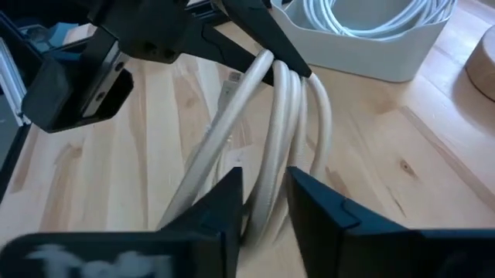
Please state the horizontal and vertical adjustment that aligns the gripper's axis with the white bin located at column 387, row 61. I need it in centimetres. 14.9 cm to the right / 3.9 cm up
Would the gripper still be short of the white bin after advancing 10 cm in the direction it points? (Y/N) Y
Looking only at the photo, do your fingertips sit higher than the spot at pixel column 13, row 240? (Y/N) Y
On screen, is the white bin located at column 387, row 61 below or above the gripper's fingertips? above
